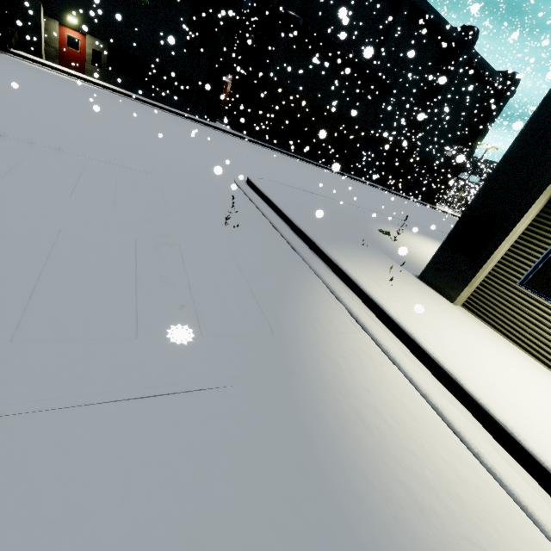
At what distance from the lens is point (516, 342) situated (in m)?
4.71

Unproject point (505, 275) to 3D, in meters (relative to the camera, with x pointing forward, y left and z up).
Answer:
(4.93, -4.12, -0.01)

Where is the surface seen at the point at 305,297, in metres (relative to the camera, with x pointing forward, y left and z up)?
(4.11, -0.44, -0.33)

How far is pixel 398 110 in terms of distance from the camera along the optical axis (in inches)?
1211

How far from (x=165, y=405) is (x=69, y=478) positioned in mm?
629

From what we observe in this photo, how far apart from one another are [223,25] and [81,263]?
84.5 feet

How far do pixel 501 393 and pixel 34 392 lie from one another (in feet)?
14.9

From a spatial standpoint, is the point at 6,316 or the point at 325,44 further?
the point at 325,44

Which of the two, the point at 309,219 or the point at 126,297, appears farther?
the point at 309,219

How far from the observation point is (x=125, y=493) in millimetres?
1525

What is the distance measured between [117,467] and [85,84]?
75.3 feet

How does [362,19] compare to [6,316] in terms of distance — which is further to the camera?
[362,19]

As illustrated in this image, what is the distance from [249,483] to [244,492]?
64 millimetres

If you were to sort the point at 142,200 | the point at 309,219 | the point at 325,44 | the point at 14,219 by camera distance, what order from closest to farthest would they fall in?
the point at 14,219, the point at 142,200, the point at 309,219, the point at 325,44

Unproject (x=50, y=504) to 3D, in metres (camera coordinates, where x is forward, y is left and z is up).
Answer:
(1.39, 1.13, -1.16)

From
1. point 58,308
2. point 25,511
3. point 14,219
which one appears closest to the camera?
point 25,511

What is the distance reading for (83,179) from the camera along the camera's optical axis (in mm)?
4898

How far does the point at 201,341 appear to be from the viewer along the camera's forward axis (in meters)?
2.65

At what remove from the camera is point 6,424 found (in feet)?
5.24

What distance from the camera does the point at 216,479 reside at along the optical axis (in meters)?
1.73

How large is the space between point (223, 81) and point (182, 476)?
2730 centimetres

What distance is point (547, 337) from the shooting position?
439cm

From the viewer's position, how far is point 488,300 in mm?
5117
